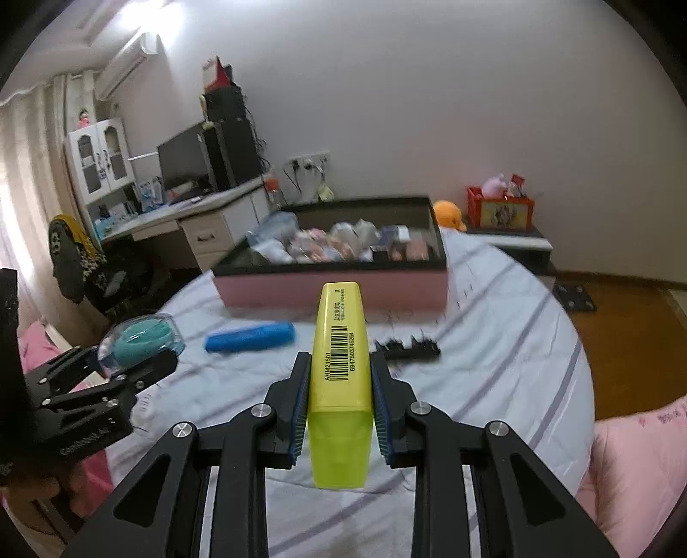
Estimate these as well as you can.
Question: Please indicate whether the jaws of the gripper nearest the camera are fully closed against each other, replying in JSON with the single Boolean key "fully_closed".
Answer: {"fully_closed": false}

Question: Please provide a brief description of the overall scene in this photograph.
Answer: The photograph shows an indoor room with a white, striped surface in the foreground, on which an open container filled with assorted items and several loose objects rest. A desk with electronic equipment, a white cabinet and curtains are visible on the left. Pink fabric can be seen near the lower right, beside a brown floor.

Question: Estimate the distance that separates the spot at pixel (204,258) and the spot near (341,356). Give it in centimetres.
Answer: 134.6 cm

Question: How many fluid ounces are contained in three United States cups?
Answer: Three United States cups contain 24 fluid ounces.

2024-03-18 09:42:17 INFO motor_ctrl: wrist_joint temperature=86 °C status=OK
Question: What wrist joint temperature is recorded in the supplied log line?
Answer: The recorded wrist joint temperature is 86 °C.

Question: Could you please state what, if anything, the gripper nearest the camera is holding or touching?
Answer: It is holding a slim yellow-green box with a barcode printed on it.

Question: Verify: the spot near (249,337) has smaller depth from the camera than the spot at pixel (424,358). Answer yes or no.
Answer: No

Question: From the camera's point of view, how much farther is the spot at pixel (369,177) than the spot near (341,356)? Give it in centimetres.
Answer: 121.4 cm

